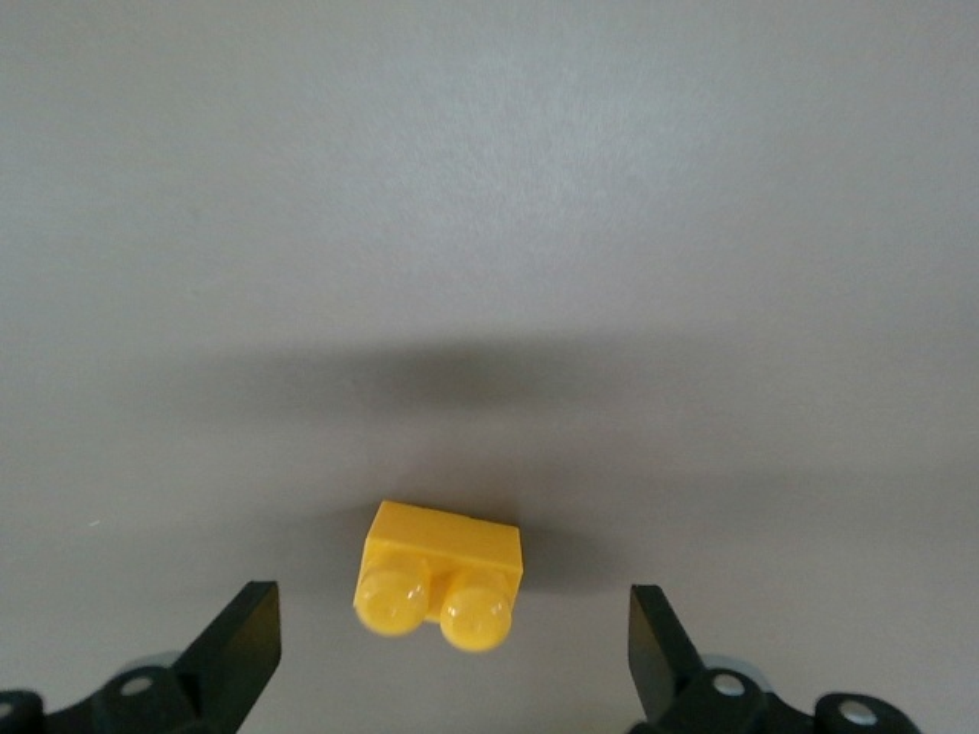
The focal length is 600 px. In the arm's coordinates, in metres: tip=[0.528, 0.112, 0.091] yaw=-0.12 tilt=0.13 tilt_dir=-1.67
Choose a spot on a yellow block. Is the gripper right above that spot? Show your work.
Yellow block: pixel (439, 566)
Going straight down, the gripper lands at: (469, 469)
Gap right in the picture ≈ -0.011 m
Gap up in the picture ≈ -0.024 m
Picture right, in the arm's axes = (cos(yaw), sin(yaw)) = (cos(-0.12), sin(-0.12)) = (0.993, -0.120)
Picture up, in the arm's axes = (-sin(yaw), cos(yaw)) = (0.120, 0.993)
Move = gap right × picture right + gap up × picture up = -0.011 × (0.993, -0.120) + (-0.024) × (0.120, 0.993) = (-0.014, -0.023) m
Goal = tip + move = (0.528, 0.112) + (-0.014, -0.023) = (0.514, 0.089) m
Distance to move = √((-0.014)² + (-0.023)²) = 0.027 m
Lined up (within 0.02 m)? 0.027 ≥ 0.02, so no
